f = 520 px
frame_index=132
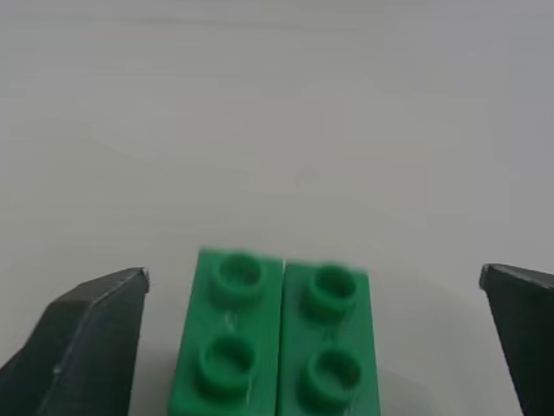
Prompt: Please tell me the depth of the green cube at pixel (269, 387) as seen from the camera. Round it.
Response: 8 cm

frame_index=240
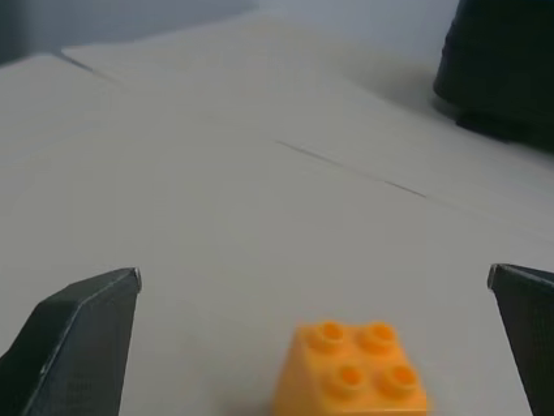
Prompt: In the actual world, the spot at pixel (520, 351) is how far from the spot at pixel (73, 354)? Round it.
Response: 7 cm

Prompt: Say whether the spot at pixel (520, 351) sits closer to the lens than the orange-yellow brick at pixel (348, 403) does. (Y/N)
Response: Y

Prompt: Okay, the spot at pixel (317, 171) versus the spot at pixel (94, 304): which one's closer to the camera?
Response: The spot at pixel (94, 304)

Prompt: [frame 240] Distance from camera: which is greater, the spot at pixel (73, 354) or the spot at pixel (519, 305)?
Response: The spot at pixel (519, 305)

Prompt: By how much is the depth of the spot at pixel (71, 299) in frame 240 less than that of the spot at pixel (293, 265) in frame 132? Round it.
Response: 2 cm

